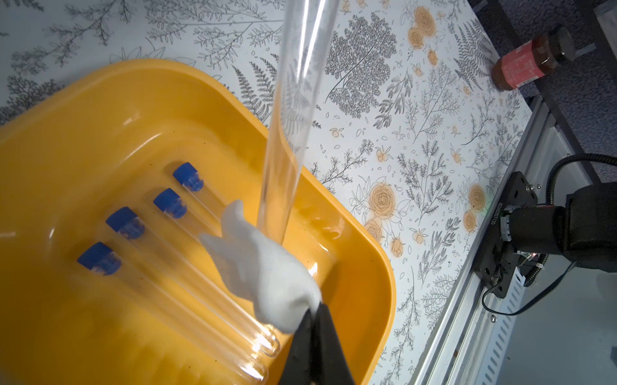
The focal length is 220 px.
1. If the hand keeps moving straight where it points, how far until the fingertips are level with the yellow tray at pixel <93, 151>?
7.3 centimetres
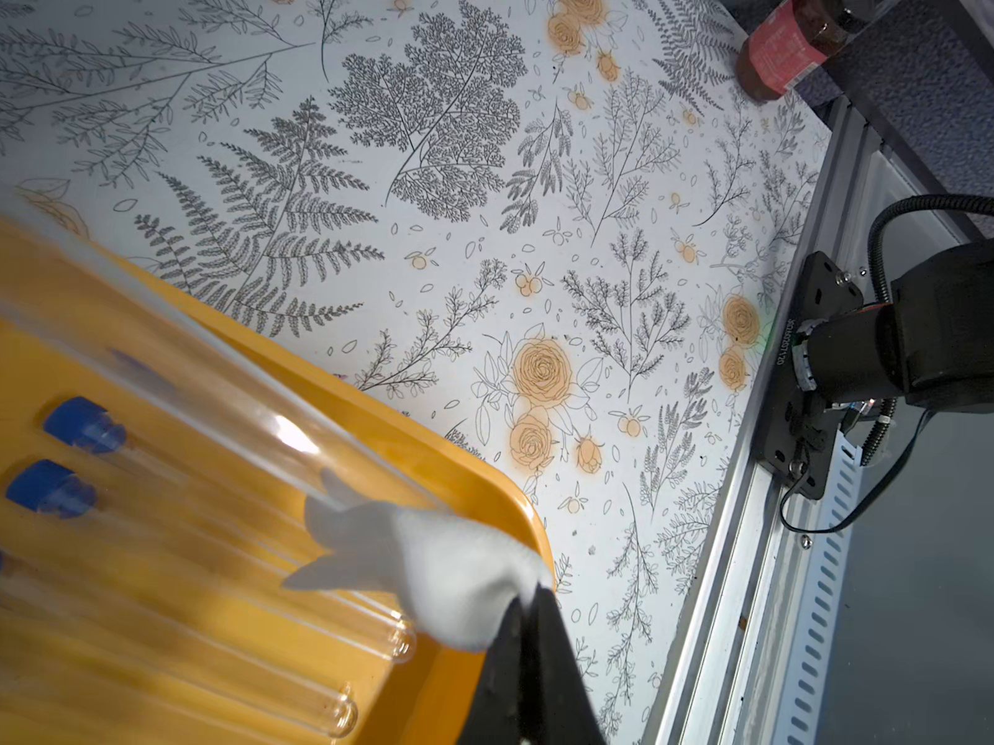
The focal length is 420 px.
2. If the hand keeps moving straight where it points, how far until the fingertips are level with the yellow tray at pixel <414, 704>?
4.4 centimetres
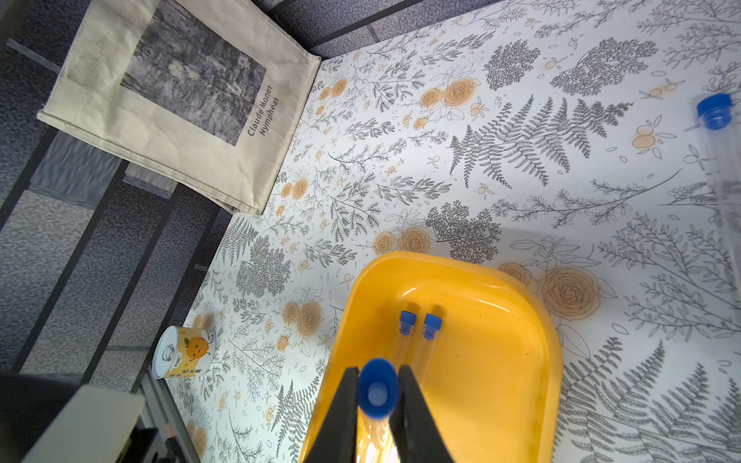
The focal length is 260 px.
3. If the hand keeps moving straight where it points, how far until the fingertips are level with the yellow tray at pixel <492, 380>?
7.7 centimetres
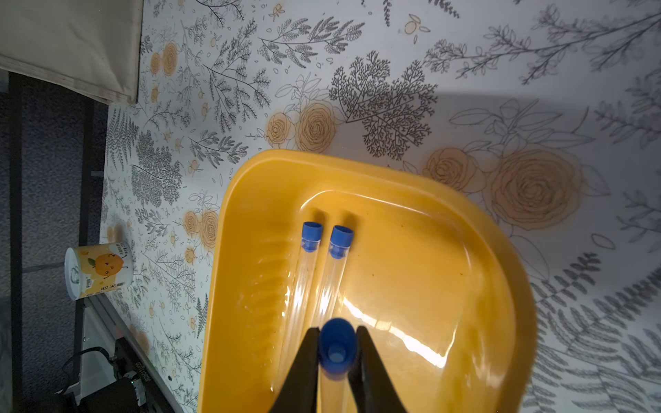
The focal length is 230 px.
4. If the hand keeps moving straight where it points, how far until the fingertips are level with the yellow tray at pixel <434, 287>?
4.5 centimetres
